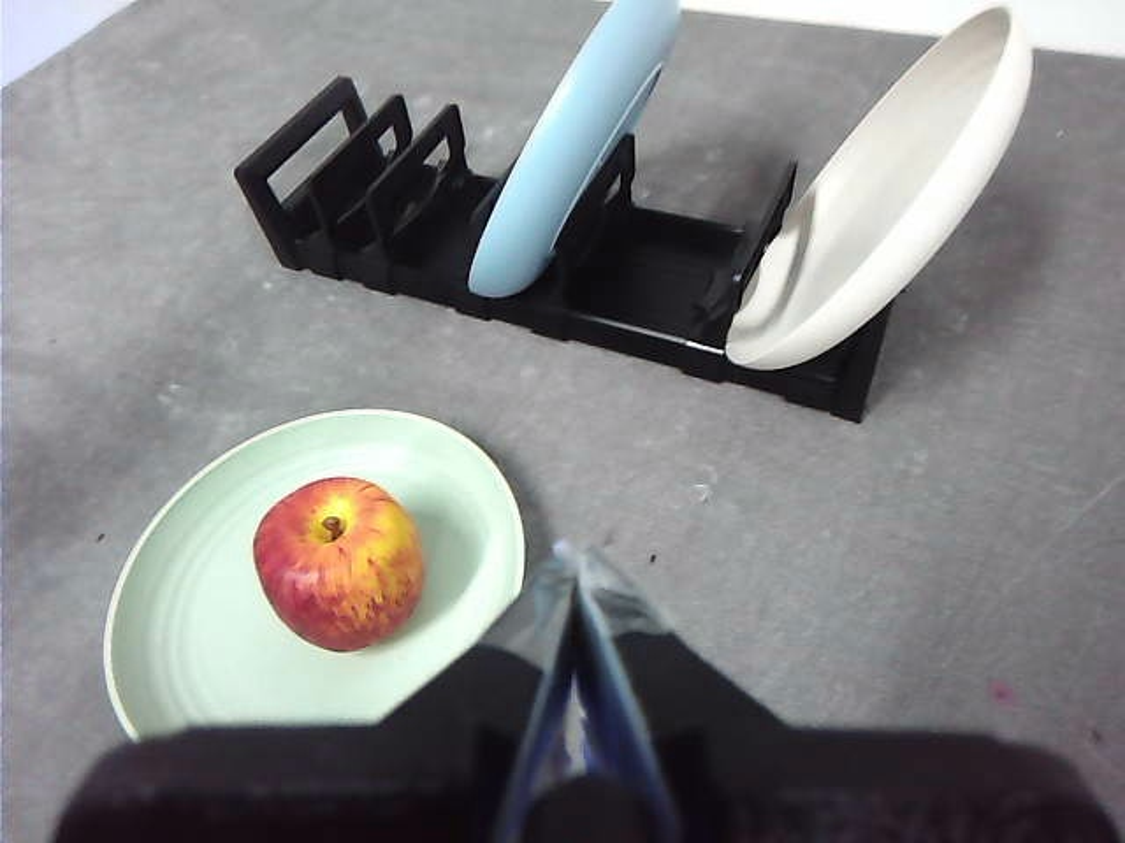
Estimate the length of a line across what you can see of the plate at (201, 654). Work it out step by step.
Actual size ≈ 19.3 cm
Opposite edges: (116, 584), (522, 554)
Apparent size = √((522 − 116)² + (584 − 554)²) = 407 px
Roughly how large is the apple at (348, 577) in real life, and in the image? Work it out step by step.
Actual size ≈ 7.7 cm
Opposite edges: (303, 486), (379, 638)
Apparent size = √((379 − 303)² + (638 − 486)²) = 170 px
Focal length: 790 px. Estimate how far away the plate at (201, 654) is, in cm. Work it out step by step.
Depth = focal length × actual size ÷ apparent size = 790 × 19.3 ÷ 407 = 37.5 cm
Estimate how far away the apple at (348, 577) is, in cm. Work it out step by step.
Depth = focal length × actual size ÷ apparent size = 790 × 7.7 ÷ 170 = 35.8 cm
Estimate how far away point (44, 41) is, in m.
0.811
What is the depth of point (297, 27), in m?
0.776
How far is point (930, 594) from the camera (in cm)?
36.3
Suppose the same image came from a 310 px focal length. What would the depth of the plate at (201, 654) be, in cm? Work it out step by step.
Depth = focal length × actual size ÷ apparent size = 310 × 19.3 ÷ 407 = 14.7 cm
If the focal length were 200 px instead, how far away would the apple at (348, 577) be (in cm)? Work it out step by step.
Depth = focal length × actual size ÷ apparent size = 200 × 7.7 ÷ 170 = 9.1 cm
